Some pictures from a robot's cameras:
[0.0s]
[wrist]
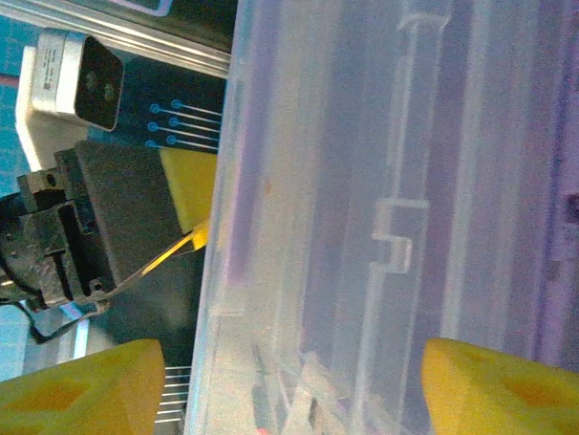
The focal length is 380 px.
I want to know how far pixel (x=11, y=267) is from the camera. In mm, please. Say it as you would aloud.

One hundred eighty-three millimetres

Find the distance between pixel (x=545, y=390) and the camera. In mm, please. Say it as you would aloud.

Seventy millimetres

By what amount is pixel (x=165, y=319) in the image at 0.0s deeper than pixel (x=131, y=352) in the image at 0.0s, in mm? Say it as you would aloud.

Six hundred seventy-six millimetres

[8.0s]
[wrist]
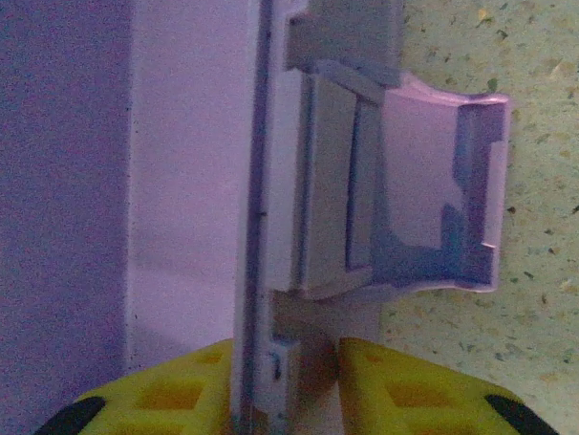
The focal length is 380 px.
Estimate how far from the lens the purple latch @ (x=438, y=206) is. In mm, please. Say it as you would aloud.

One hundred eight millimetres

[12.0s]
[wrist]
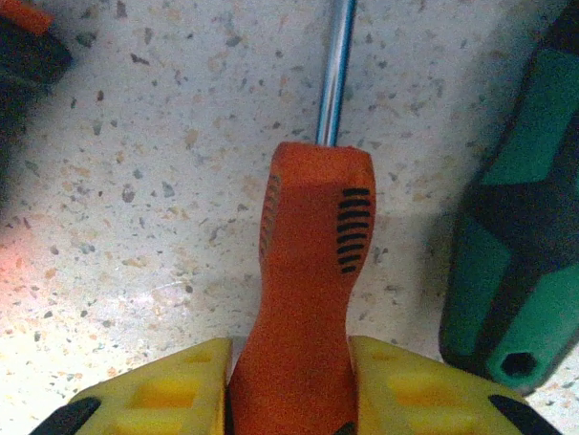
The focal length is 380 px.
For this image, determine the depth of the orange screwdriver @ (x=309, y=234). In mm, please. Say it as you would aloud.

Sixty-eight millimetres

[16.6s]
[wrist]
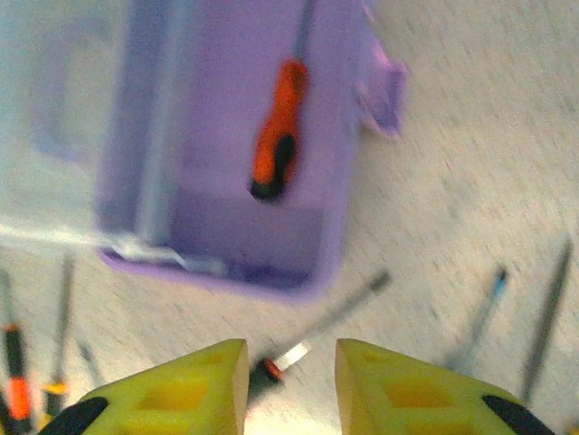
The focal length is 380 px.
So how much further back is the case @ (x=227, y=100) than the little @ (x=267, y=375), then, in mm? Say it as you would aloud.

Forty-three millimetres

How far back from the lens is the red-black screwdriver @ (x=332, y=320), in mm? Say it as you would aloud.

Two hundred sixty-three millimetres

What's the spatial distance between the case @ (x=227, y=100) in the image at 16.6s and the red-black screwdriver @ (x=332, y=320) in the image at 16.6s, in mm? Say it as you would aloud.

One hundred eighty-five millimetres

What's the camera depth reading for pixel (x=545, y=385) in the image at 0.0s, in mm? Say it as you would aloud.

Seventy millimetres

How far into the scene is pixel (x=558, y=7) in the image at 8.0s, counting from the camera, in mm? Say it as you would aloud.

Ninety-three millimetres

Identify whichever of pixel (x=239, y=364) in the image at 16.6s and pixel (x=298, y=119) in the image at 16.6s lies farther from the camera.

Pixel (x=298, y=119) in the image at 16.6s

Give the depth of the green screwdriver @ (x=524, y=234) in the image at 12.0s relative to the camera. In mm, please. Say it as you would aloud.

Sixty-four millimetres

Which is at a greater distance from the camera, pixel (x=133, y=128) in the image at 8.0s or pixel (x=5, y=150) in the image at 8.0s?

Pixel (x=133, y=128) in the image at 8.0s

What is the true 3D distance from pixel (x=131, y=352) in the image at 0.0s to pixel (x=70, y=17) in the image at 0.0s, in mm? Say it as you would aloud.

Seven hundred sixty-nine millimetres

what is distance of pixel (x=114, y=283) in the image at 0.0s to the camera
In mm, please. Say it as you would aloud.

One hundred forty-four millimetres

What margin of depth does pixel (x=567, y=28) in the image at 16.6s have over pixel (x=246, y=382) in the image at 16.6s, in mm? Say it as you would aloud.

One hundred forty-eight millimetres

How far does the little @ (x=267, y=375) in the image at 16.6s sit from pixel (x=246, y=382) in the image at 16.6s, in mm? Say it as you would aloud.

One hundred seventy-five millimetres

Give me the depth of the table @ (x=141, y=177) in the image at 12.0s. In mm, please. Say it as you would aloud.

Eighty-six millimetres

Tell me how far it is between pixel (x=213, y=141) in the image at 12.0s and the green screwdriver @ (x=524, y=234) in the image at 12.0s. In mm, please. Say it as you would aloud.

Sixty-four millimetres

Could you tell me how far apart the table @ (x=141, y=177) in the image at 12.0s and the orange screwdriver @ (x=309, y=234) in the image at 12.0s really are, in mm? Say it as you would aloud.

Forty-four millimetres

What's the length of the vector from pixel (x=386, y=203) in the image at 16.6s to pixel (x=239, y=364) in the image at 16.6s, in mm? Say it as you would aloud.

Two hundred one millimetres

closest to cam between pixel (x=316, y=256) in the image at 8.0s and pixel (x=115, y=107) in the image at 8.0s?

Pixel (x=316, y=256) in the image at 8.0s

